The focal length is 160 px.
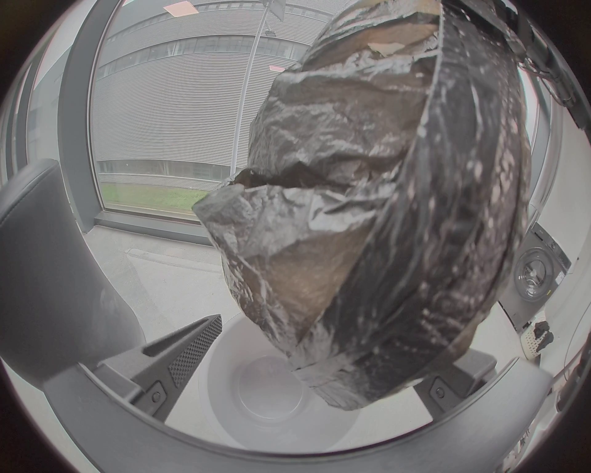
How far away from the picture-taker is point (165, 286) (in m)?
0.417

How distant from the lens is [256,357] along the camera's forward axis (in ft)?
1.058

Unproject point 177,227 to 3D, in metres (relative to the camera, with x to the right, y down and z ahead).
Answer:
(-0.497, -0.044, 0.584)

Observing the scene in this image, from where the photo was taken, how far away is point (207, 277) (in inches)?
19.63

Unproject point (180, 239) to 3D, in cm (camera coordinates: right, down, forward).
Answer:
(-47.6, 1.0, 57.5)

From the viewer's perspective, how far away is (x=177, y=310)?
0.374m

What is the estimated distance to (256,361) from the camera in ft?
1.067

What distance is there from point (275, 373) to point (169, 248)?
1.923ft

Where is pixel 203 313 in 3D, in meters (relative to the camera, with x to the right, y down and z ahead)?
(-0.266, 0.219, 0.398)

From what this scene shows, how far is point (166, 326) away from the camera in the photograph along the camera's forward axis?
32.8 centimetres

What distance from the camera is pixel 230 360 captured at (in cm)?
22.2

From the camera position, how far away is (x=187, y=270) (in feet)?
1.622

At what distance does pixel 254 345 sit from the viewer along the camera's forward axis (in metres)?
0.280

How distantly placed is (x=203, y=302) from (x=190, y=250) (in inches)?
9.69
